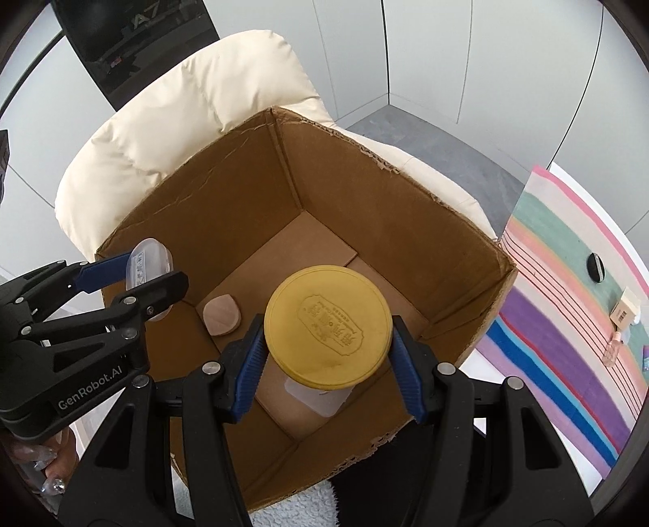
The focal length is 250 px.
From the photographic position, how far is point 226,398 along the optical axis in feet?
0.21

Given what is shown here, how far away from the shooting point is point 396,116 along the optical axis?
44.36 inches

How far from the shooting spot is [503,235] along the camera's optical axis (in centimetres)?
30.3

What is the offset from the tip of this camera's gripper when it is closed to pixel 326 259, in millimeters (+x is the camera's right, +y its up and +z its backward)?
(1, 31, -253)

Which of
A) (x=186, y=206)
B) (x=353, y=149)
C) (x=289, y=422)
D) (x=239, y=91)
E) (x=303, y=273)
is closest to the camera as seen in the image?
(x=303, y=273)

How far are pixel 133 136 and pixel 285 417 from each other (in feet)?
1.60

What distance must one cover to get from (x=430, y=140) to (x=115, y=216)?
1.20 meters

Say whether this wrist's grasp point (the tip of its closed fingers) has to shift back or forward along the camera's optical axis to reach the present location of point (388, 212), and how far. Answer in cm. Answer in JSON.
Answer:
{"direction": "forward", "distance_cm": 9.9}

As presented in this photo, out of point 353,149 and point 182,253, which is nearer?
point 353,149

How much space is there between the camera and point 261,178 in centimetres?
31.9

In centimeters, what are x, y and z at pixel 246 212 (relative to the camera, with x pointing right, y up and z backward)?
(-11.3, 6.2, -34.2)

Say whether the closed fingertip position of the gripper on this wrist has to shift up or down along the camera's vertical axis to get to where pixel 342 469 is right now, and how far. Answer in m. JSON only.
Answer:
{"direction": "down", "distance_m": 0.084}

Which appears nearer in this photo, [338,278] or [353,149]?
[338,278]

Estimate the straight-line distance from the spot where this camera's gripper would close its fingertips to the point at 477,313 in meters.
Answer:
0.11

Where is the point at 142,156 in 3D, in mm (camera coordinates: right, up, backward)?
(-296, 161, -302)

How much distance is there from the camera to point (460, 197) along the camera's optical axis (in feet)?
0.90

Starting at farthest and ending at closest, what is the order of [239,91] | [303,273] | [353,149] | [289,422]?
[239,91], [289,422], [353,149], [303,273]

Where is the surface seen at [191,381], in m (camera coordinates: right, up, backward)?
(-0.043, -0.040, -0.064)

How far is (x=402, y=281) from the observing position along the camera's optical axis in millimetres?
311

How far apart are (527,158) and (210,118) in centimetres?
111.6

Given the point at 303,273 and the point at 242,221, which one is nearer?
the point at 303,273

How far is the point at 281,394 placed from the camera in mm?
307

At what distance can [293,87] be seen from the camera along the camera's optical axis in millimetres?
344

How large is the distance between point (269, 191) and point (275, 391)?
28.6 cm

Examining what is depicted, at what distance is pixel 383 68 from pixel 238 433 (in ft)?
4.64

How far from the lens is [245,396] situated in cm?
7.1

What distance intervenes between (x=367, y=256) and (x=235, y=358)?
0.946 feet
